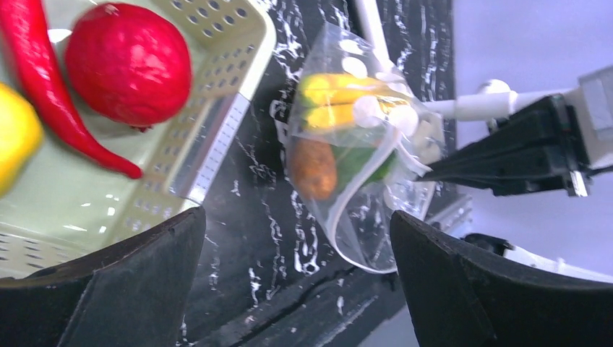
Once the picture is given a quarter turn to the left, is the bright red pepper at (35,74) positioned lower or higher than the dark red round fruit at (129,64)?
Answer:
Lower
With the least rotation, the arm should get the dark red round fruit at (129,64) off the edge of the image. Should the camera yaw right or left?
Answer:
Right
Where would the pale green basket at (73,209) land, top or bottom, once the image is given a quarter-turn counterclockwise?
Answer:
Bottom
